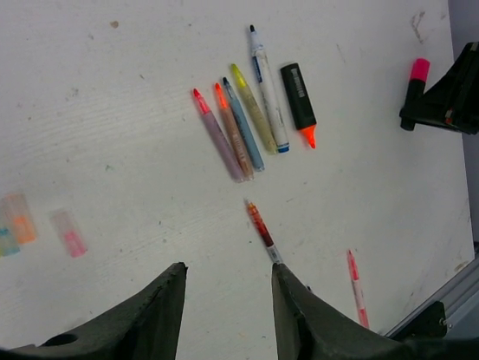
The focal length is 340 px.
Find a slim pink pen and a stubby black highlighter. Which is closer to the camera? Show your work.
Slim pink pen: at (359, 299), depth ≈ 49.1 cm
Stubby black highlighter: at (295, 90), depth ≈ 38.5 cm
Compare the depths: 38.5 < 49.1
Answer: stubby black highlighter
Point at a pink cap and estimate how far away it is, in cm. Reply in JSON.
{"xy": [421, 67], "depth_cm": 49.9}
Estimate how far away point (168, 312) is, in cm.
10.9
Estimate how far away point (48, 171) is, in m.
0.278
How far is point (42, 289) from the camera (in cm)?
28.4
